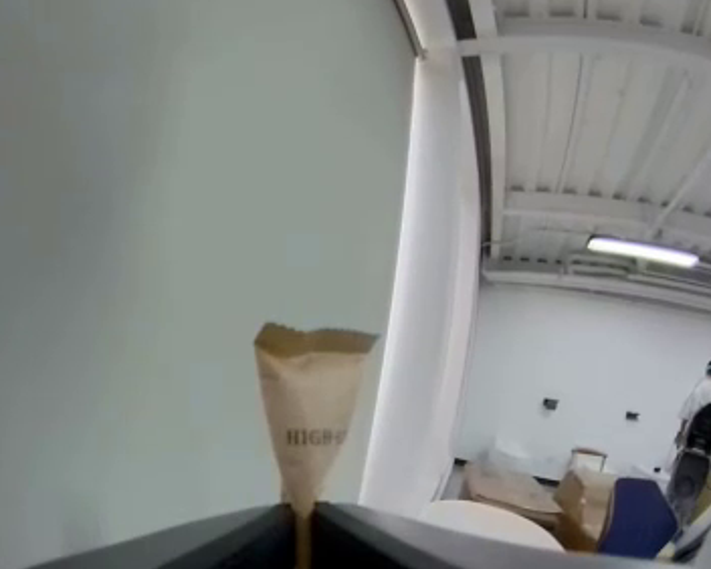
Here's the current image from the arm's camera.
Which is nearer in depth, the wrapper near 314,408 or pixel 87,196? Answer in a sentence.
Checking the wrapper near 314,408 against pixel 87,196, the one with less depth is the wrapper near 314,408.
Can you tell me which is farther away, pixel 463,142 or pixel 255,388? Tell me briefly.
For pixel 463,142 versus pixel 255,388, the deeper object is pixel 463,142.
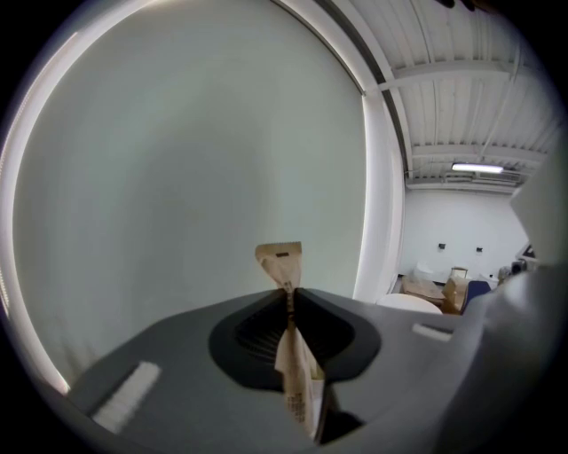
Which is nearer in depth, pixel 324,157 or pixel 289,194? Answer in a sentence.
Checking pixel 324,157 against pixel 289,194, the one with less depth is pixel 289,194.
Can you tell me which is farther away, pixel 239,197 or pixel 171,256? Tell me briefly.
For pixel 239,197 versus pixel 171,256, the deeper object is pixel 239,197.
